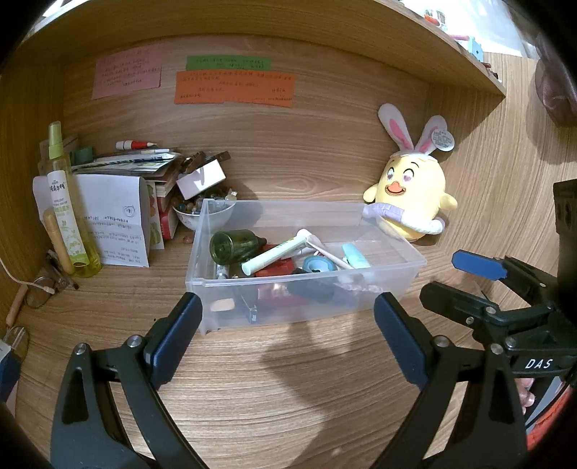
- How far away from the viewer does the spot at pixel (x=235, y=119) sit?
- Roughly 13.5 inches from the viewpoint.
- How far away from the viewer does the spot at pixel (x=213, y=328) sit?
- Roughly 8.1 inches from the viewpoint.
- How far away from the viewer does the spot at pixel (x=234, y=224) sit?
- Roughly 12.6 inches from the viewpoint.
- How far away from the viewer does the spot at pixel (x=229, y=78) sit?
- Roughly 11.8 inches from the viewpoint.
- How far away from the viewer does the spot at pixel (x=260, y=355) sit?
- Roughly 7.5 inches from the viewpoint.
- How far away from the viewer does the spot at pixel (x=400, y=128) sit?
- Roughly 14.8 inches from the viewpoint.
